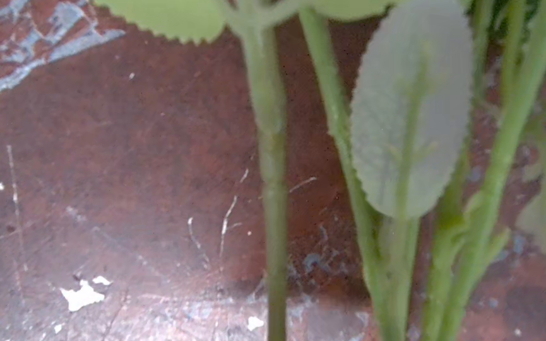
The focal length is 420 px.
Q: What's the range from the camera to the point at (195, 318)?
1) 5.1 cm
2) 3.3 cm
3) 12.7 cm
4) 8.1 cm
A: 3
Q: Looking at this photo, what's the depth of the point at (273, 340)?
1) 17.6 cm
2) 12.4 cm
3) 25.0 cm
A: 2
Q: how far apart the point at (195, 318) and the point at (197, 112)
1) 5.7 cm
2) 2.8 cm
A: 1
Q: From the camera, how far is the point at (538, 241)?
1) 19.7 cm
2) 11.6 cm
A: 2
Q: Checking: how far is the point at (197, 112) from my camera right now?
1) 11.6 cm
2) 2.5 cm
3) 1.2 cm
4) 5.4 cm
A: 1
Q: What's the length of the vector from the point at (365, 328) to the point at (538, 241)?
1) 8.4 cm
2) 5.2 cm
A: 2
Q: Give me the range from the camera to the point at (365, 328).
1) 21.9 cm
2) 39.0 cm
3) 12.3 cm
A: 3
